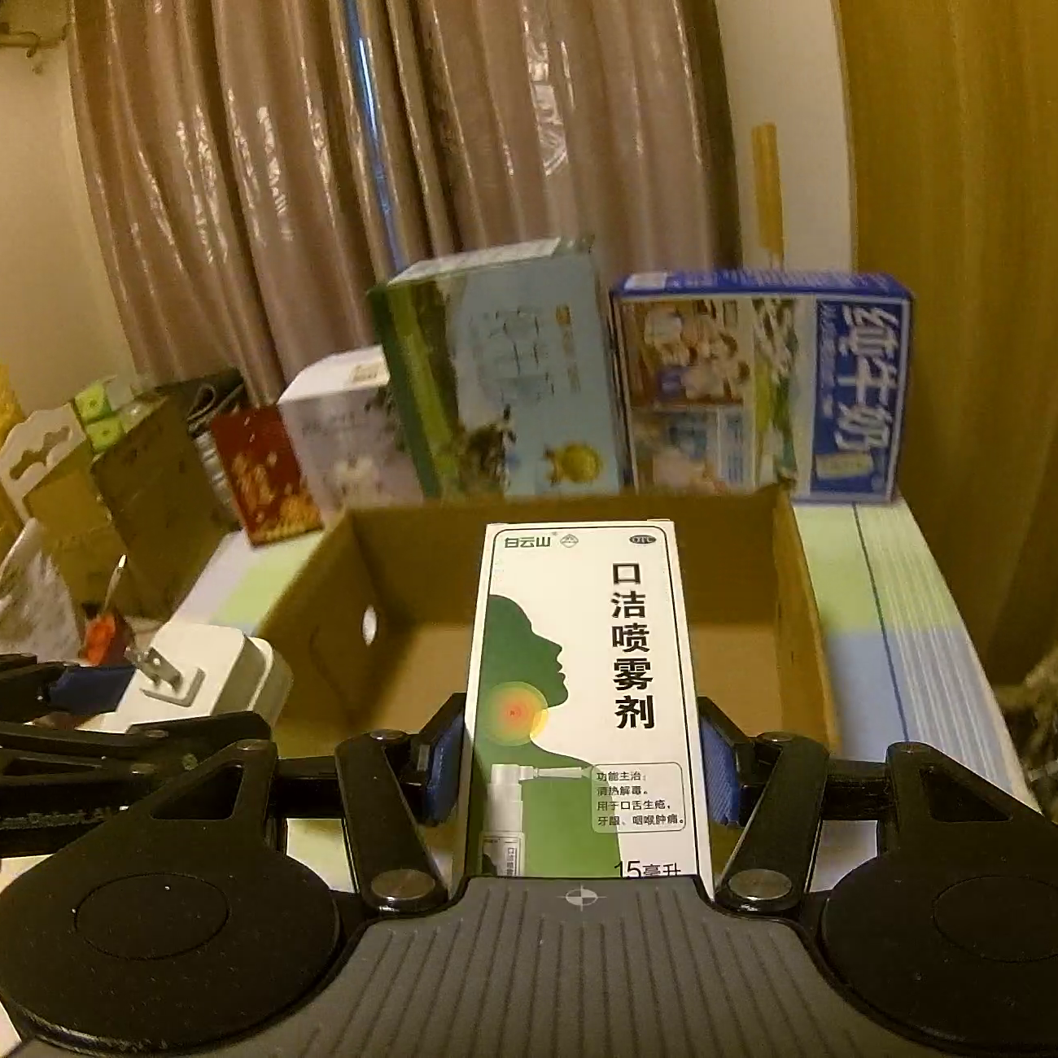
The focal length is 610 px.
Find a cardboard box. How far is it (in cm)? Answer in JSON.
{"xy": [344, 431], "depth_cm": 57.6}
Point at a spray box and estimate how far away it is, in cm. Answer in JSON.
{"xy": [583, 766], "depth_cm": 11.8}
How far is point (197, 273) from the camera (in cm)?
135.5
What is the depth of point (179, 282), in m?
1.392
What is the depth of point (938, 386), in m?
0.597
